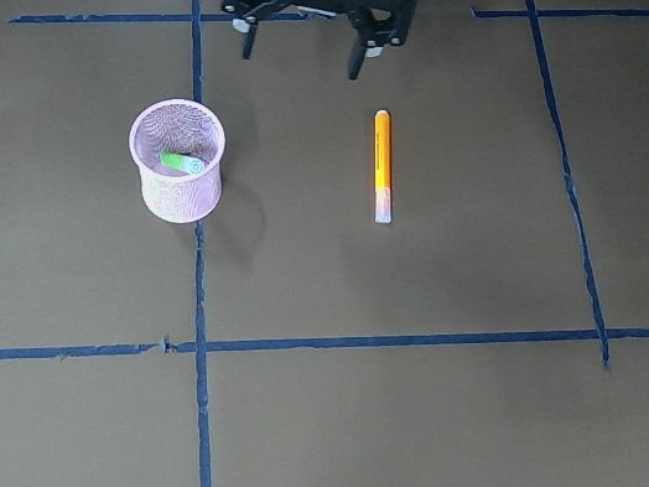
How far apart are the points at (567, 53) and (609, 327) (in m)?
0.341
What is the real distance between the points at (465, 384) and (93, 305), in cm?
37.3
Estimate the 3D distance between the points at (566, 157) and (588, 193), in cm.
4.8
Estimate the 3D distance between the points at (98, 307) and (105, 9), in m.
0.367
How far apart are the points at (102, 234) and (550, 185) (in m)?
0.483
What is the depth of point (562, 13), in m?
1.020
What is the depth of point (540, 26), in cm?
101.3
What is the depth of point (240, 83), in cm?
96.0
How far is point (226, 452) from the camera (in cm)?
79.1
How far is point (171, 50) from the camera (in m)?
0.973
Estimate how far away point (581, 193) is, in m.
0.921
